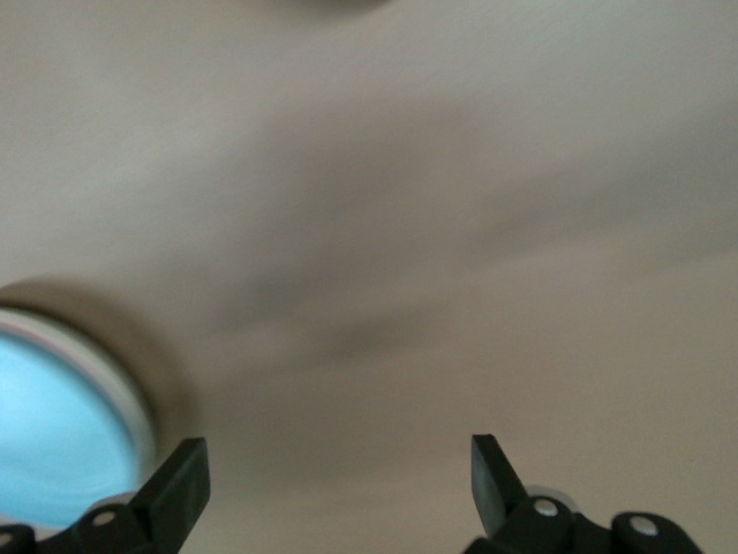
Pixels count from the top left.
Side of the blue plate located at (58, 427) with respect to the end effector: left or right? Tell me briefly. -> In this image, the blue plate located at (58, 427) sits on the gripper's left.
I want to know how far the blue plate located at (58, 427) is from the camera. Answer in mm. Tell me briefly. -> Along the camera's viewing axis, the blue plate located at (58, 427) is 327mm out.
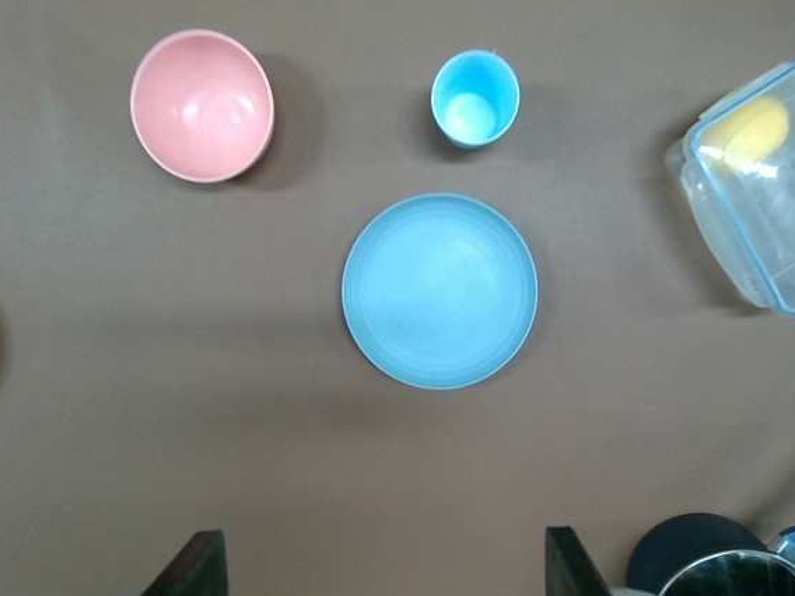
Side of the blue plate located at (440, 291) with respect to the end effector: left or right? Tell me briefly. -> In this image, the blue plate located at (440, 291) sits on the gripper's right.
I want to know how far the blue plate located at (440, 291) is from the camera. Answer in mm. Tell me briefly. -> Along the camera's viewing axis, the blue plate located at (440, 291) is 574mm out.
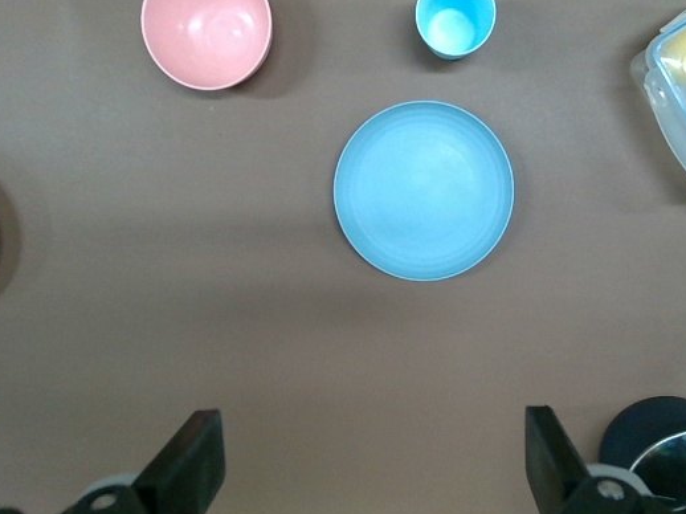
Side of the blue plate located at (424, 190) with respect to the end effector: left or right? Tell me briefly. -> In this image, the blue plate located at (424, 190) sits on the gripper's right.
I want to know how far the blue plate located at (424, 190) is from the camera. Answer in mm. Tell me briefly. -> Along the camera's viewing axis, the blue plate located at (424, 190) is 589mm out.
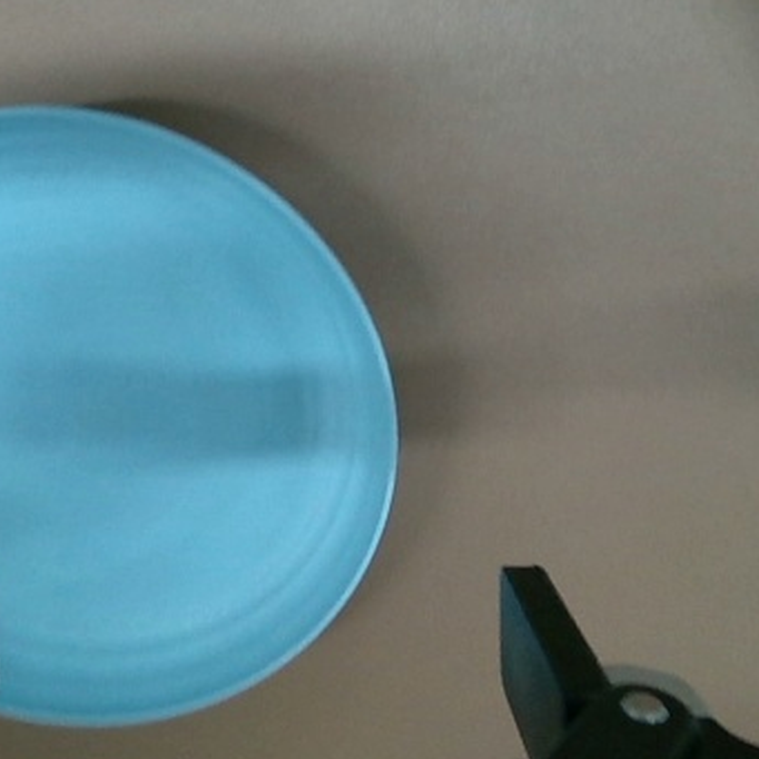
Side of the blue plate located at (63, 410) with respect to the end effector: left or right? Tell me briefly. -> In this image, the blue plate located at (63, 410) sits on the gripper's left.
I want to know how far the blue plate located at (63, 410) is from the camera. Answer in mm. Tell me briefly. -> Along the camera's viewing axis, the blue plate located at (63, 410) is 281mm out.
